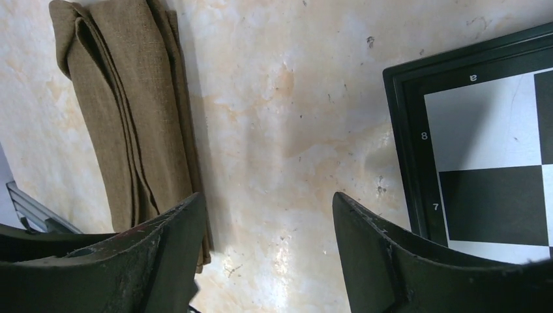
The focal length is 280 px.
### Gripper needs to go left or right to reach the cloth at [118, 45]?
Left

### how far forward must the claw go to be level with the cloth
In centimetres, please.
~14.7cm

